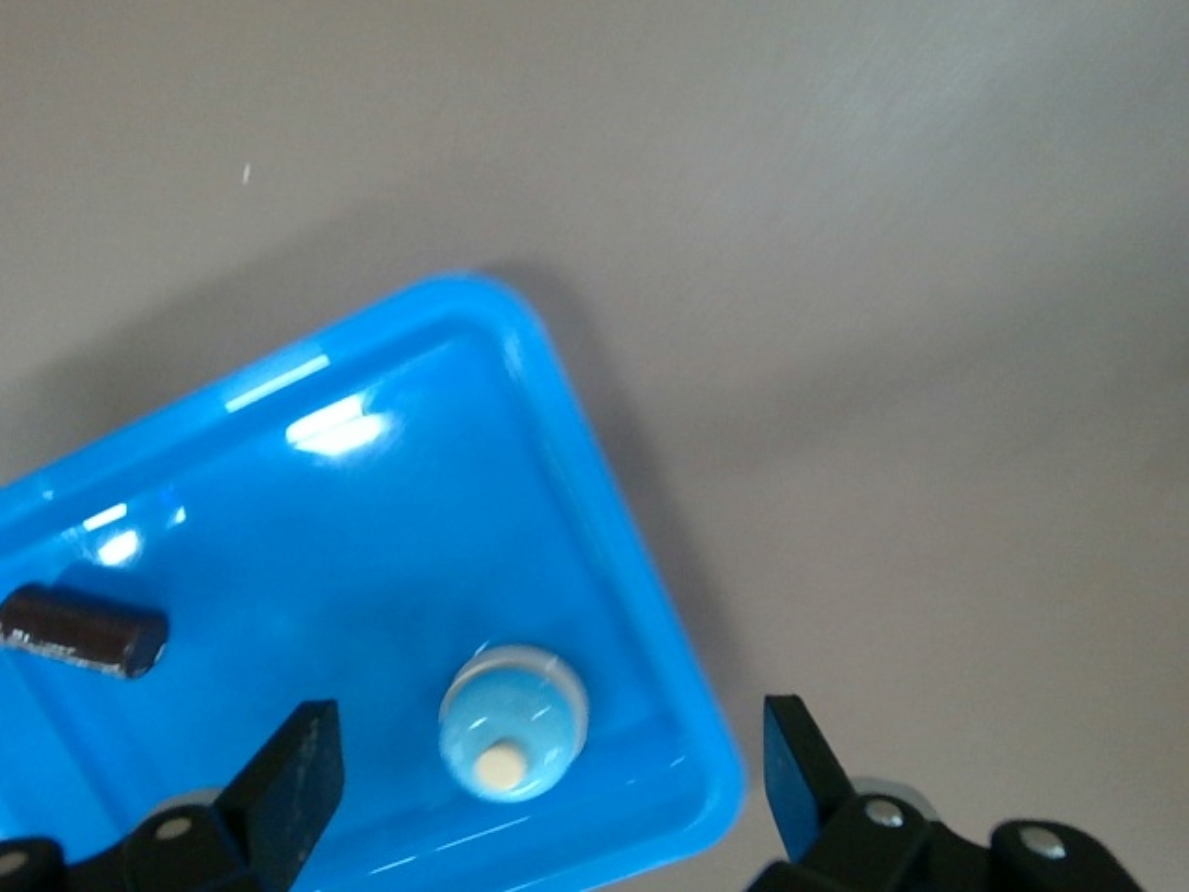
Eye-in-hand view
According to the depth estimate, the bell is twenty-nine centimetres from the camera.
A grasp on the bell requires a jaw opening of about six centimetres.
